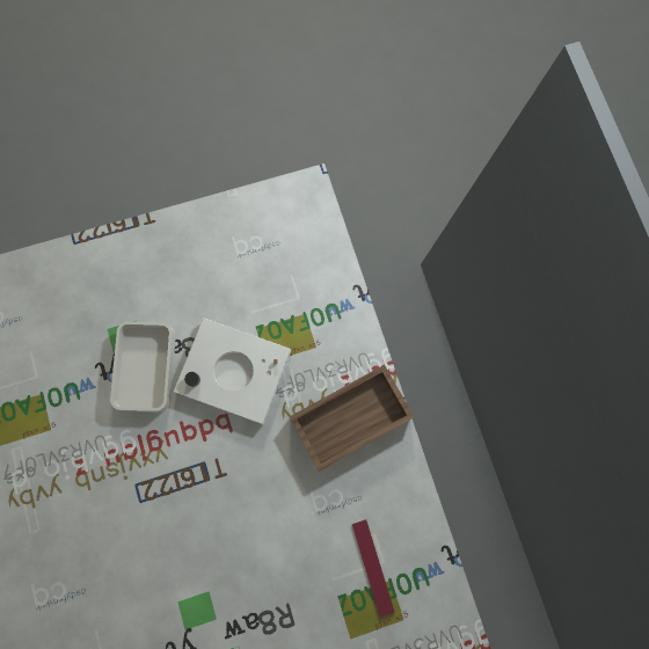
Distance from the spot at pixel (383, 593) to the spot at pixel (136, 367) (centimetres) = 41
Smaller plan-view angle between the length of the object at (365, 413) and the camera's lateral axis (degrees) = 29
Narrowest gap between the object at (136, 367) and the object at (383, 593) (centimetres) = 27
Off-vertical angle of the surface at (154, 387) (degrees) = 90
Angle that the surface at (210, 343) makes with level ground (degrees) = 0
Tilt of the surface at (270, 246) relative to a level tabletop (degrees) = 0
